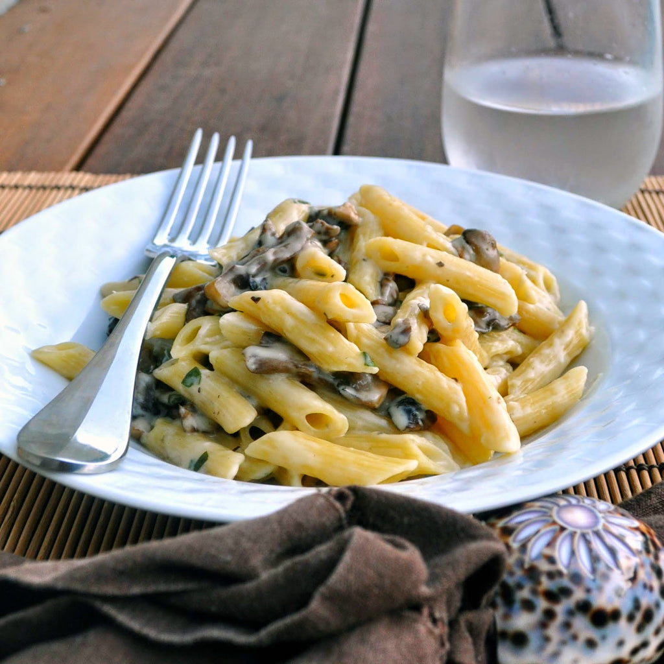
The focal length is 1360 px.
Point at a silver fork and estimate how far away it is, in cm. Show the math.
Pixel: (113, 367)
Endpoints: (57, 469), (232, 137)
Apparent size = sqrt((232 - 57)**2 + (469 - 137)**2) = 375 px
Real size ~ 12.0 cm
Distance from the camera = focal length * real size / apparent size = 1360 * 12.0 / 375 = 43.5 cm
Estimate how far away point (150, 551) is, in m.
0.34
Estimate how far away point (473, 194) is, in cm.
59.5
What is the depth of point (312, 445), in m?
0.44
